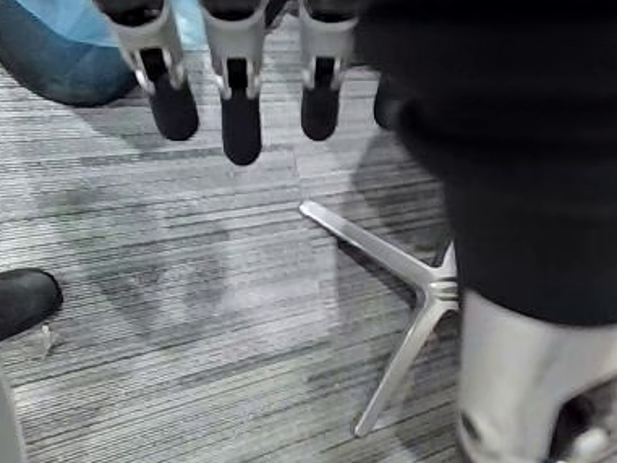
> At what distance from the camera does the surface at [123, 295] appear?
roughly 21.7 in
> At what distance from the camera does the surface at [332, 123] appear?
roughly 7.2 in
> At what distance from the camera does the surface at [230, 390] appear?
roughly 23.4 in
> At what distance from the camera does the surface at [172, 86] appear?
roughly 5.7 in
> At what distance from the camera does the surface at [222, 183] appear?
roughly 24.5 in
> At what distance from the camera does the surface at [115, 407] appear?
roughly 20.9 in
